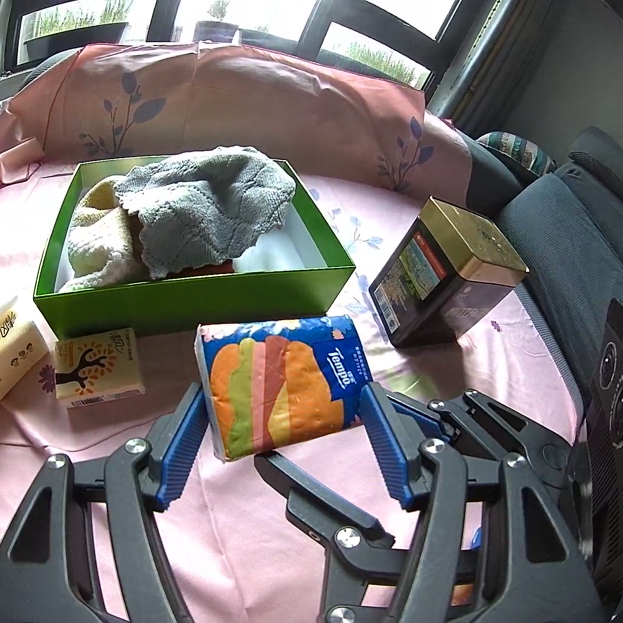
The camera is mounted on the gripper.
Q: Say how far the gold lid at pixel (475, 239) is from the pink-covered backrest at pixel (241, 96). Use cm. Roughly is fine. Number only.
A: 45
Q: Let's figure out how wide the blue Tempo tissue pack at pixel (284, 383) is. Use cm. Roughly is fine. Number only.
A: 5
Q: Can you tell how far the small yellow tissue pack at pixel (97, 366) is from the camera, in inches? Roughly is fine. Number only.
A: 7
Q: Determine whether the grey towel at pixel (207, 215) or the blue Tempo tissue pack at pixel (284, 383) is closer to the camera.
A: blue Tempo tissue pack
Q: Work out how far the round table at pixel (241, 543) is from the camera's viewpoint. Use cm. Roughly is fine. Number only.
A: 16
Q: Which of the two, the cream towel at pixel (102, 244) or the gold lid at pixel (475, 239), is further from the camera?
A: gold lid
